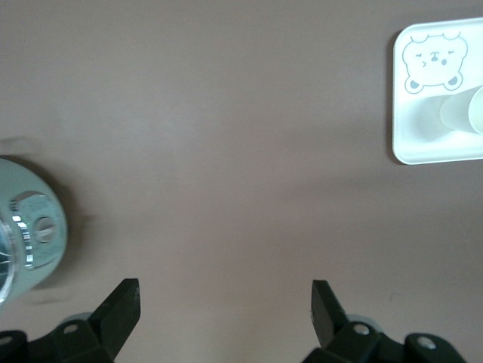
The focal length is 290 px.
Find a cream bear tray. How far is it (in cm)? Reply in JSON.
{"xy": [438, 56], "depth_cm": 47.1}
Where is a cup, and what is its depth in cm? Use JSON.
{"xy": [462, 110], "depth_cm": 42.4}
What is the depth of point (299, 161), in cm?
51.2
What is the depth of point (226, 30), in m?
0.474
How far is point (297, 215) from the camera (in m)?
0.531
